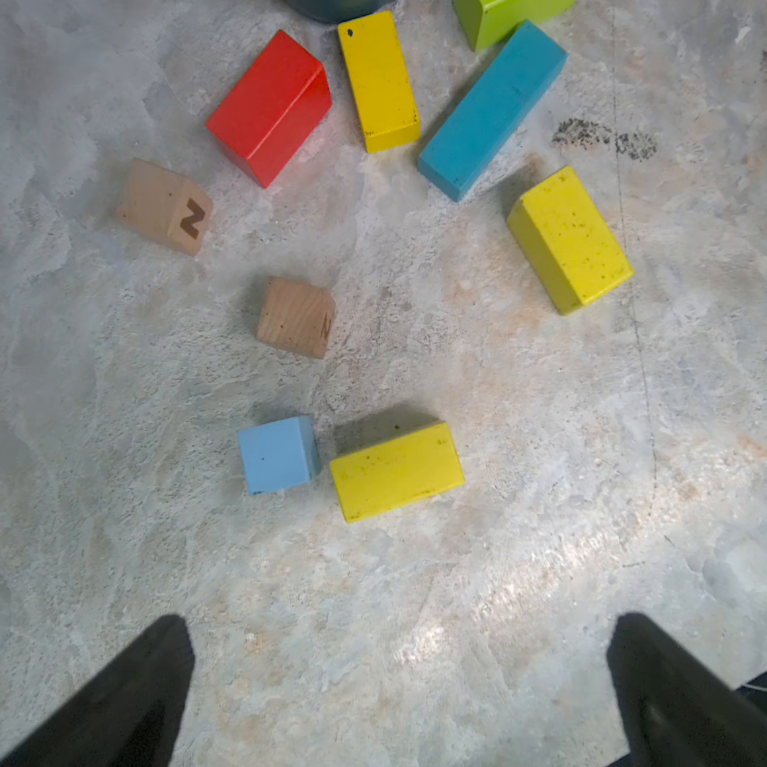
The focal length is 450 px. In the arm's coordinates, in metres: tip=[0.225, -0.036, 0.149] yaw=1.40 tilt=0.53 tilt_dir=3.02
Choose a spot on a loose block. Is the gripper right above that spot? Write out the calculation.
Loose block: at (395, 471)
Going straight down, the gripper lands at: (407, 507)
Error right in the image ~ -0.006 m
Error up in the image ~ 0.015 m
Image right, in the arm's axes = (cos(yaw), sin(yaw)) = (cos(1.40), sin(1.40)) = (0.170, 0.985)
Image up, in the arm's axes = (-sin(yaw), cos(yaw)) = (-0.985, 0.170)
Move = error right * image right + error up * image up = -0.006 * (0.170, 0.985) + 0.015 * (-0.985, 0.170) = (-0.016, -0.003) m
New position = tip + move = (0.225, -0.036) + (-0.016, -0.003) = (0.209, -0.039) m
Length of the move = sqrt((-0.016)**2 + (-0.003)**2) = 0.016 m
Lined up (within 0.02 m)? 0.016 < 0.02, so yes
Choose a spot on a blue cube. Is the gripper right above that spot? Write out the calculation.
Blue cube: at (280, 454)
Going straight down, the gripper lands at: (407, 507)
Error right in the image ~ -0.059 m
Error up in the image ~ 0.023 m
Image right, in the arm's axes = (cos(yaw), sin(yaw)) = (cos(1.40), sin(1.40)) = (0.170, 0.985)
Image up, in the arm's axes = (-sin(yaw), cos(yaw)) = (-0.985, 0.170)
Move = error right * image right + error up * image up = -0.059 * (0.170, 0.985) + 0.023 * (-0.985, 0.170) = (-0.033, -0.054) m
New position = tip + move = (0.225, -0.036) + (-0.033, -0.054) = (0.192, -0.090) m
Length of the move = sqrt((-0.033)**2 + (-0.054)**2) = 0.063 m
Lined up (within 0.02 m)? 0.063 >= 0.02, so no
